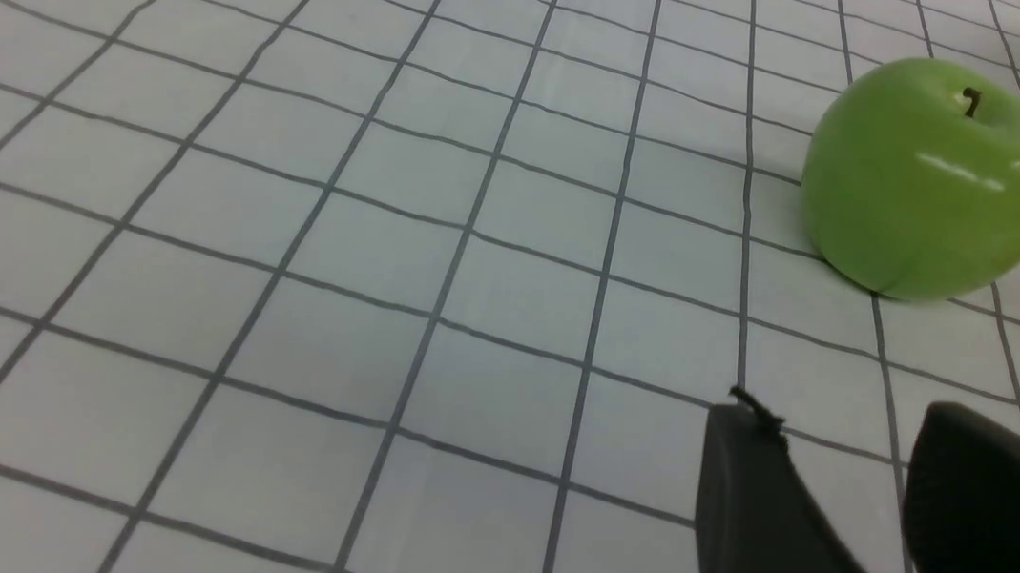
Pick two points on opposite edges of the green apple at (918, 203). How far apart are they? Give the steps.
Physical size ≈ 7.7 cm
Edges: (875, 290), (982, 77)
Size in pixels = √((982 − 875)² + (290 − 77)²) = 238 px
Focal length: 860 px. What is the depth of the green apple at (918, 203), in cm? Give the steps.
Depth = focal length × physical size / size in pixels = 860 × 7.7 / 238 = 27.8 cm
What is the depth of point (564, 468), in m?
0.234
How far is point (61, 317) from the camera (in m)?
0.233
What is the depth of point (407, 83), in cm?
33.3
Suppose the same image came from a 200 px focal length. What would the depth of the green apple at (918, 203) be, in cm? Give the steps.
Depth = focal length × physical size / size in pixels = 200 × 7.7 / 238 = 6.5 cm
